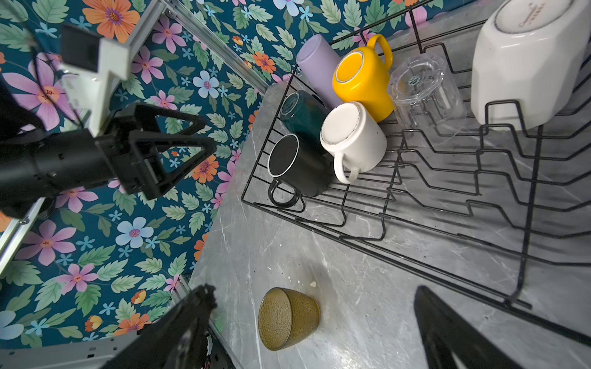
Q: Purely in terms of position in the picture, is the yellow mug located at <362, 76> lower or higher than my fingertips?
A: higher
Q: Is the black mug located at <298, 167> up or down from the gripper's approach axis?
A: down
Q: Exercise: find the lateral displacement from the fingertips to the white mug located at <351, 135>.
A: 6.4 centimetres to the right
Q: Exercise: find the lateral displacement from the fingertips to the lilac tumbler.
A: 1.9 centimetres to the right
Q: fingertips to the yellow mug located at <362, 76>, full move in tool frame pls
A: 8.1 centimetres to the right / 7.6 centimetres up / 27.0 centimetres forward
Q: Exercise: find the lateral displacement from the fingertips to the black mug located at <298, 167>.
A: 1.3 centimetres to the left
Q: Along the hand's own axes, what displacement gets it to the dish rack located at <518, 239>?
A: 23.0 centimetres to the right / 7.0 centimetres down / 10.9 centimetres forward
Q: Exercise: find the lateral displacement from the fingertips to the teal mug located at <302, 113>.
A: 0.7 centimetres to the left
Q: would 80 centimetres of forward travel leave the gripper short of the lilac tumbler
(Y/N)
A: N
